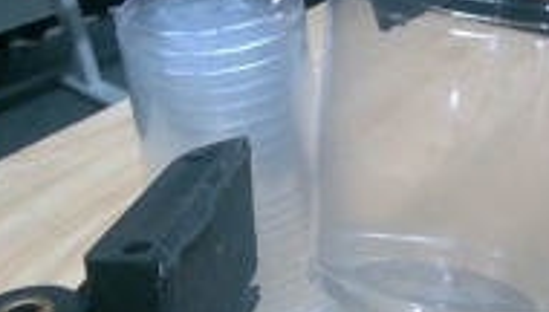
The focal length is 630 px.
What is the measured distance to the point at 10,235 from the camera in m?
0.408

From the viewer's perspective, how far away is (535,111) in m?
0.096

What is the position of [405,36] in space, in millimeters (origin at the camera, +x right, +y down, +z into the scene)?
(23, -21, 106)

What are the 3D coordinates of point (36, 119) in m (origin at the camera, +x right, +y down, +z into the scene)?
(-0.625, -0.096, 1.827)

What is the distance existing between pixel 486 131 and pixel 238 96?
0.079m

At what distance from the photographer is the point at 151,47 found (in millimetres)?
163

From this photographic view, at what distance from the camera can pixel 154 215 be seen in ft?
0.275

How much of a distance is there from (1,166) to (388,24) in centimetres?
42.6

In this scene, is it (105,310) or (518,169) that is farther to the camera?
(518,169)

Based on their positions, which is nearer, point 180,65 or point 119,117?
point 180,65

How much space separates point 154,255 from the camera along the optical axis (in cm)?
7.3

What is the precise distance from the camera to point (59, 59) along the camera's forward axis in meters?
2.132

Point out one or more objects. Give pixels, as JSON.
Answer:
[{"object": "cup", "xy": [469, 177]}]

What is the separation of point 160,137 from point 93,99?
1.759 metres

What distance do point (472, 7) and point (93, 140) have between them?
0.431 m

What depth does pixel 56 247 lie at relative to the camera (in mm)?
393

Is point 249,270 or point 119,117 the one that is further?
point 119,117

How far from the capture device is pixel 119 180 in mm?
447
